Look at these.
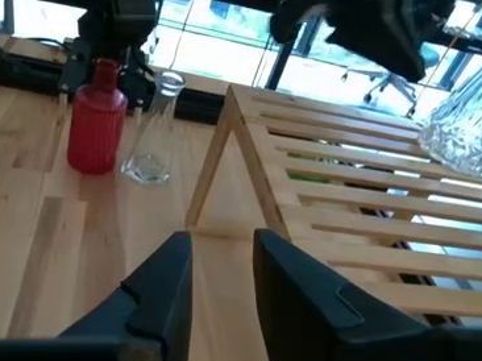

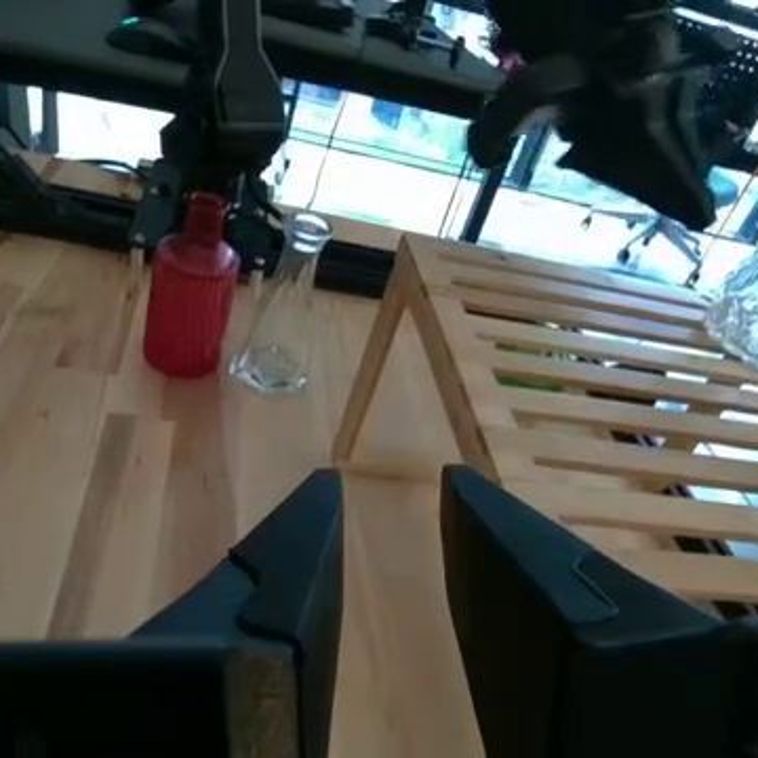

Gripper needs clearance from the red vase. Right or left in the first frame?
right

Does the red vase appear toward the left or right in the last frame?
left

